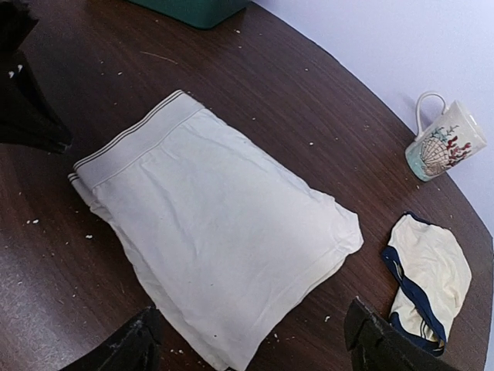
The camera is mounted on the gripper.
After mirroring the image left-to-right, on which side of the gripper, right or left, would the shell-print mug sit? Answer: left
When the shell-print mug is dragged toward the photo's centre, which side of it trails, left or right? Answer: right
